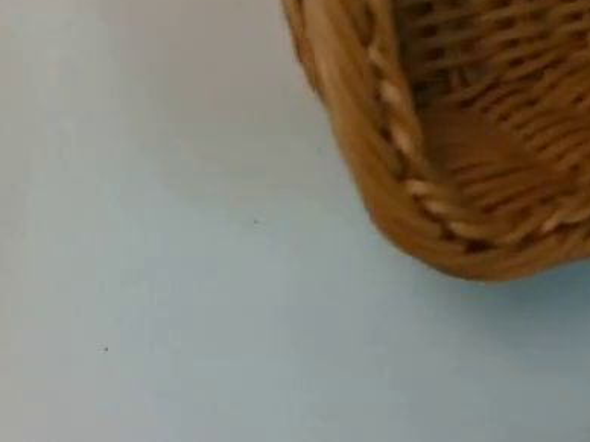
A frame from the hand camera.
closer one? the surface at (x=418, y=372) / the surface at (x=76, y=398)
the surface at (x=76, y=398)

I want the depth gap: how far behind the surface at (x=55, y=325) is the surface at (x=548, y=303)?
7.2 centimeters

Find the distance between the surface at (x=161, y=28) and the camera.
22.8 centimeters

Camera-to-surface at (x=164, y=231) range?
23.0 centimeters

Report the depth value at the surface at (x=219, y=12).
23.5 centimeters

What's the spatial distance between the surface at (x=548, y=303) and the surface at (x=161, y=28)?
14.5 centimeters

